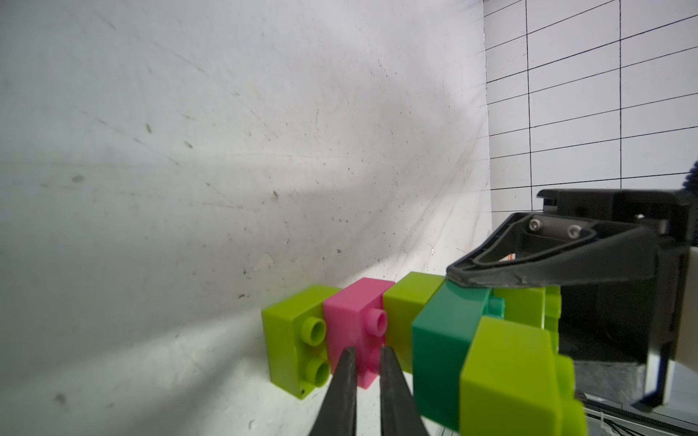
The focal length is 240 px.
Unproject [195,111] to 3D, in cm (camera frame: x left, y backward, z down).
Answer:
(5.3, -8.0, -3.3)

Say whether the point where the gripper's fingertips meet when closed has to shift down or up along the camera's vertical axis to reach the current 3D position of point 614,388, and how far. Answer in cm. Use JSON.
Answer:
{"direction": "down", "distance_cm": 2.4}

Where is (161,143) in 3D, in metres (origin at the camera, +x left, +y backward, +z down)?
(0.058, -0.072, -0.021)

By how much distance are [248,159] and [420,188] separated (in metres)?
0.18

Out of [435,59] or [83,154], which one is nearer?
[83,154]

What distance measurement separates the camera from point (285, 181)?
10.9cm

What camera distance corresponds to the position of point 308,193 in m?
0.12

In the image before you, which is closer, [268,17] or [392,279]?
[268,17]

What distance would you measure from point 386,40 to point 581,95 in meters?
0.62

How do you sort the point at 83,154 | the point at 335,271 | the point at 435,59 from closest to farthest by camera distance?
1. the point at 83,154
2. the point at 335,271
3. the point at 435,59

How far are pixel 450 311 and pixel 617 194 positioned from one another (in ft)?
0.38

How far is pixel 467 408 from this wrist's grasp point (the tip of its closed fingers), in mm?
44

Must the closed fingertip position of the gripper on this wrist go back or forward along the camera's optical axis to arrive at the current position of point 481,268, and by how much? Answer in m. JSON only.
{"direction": "forward", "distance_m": 0.021}

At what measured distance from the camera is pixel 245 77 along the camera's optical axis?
0.309ft

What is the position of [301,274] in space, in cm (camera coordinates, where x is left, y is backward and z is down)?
(2.6, -11.7, 2.5)

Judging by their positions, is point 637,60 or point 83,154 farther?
point 637,60

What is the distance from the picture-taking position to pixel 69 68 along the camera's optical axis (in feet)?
0.19

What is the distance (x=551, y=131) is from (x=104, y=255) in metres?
0.78

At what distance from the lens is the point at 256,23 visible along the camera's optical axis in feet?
0.32

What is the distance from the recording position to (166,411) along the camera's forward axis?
73mm

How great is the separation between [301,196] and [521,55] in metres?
0.76

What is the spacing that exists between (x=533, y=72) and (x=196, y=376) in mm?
813

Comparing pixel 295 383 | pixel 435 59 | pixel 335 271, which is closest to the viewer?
pixel 295 383

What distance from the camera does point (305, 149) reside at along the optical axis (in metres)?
0.12

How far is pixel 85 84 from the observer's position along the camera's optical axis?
60 mm

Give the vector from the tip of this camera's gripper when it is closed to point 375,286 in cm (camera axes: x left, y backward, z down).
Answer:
(-0.9, -1.6, -2.1)

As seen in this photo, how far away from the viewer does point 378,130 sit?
0.18m
